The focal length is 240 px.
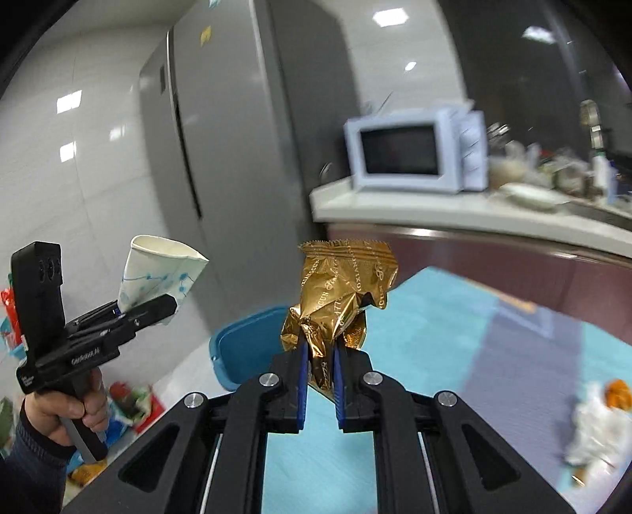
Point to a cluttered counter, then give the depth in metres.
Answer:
(454, 209), 0.499 metres

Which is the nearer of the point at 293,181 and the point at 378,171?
the point at 293,181

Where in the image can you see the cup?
(162, 272)

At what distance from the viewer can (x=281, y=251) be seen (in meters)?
0.763

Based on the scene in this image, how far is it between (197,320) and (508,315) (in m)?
1.693

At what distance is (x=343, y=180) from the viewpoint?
2.829 ft

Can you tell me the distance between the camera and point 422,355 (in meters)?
0.264

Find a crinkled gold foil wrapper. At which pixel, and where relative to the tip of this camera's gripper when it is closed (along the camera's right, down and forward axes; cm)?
(339, 292), offset (0.9, -2.8, -1.8)

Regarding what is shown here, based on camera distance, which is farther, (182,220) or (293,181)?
(182,220)

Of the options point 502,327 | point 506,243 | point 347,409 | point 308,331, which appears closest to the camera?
point 347,409

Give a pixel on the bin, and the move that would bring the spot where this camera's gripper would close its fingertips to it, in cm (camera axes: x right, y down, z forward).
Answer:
(245, 339), offset (-16.1, 11.1, 38.2)

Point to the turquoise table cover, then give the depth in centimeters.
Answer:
(427, 328), 30.2 centimeters

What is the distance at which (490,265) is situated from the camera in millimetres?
492

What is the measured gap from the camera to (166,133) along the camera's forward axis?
0.824 meters

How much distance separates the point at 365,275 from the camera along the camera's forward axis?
0.115 metres

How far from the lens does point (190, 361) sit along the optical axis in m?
1.412

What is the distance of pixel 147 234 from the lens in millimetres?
1147

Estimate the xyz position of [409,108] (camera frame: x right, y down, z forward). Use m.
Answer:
(0.421, -0.752, 0.858)

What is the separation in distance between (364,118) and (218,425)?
0.849 metres

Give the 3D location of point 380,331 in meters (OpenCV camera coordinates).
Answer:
(0.087, 0.079, 0.316)

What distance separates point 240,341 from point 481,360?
46.2 centimetres

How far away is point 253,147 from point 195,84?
421mm
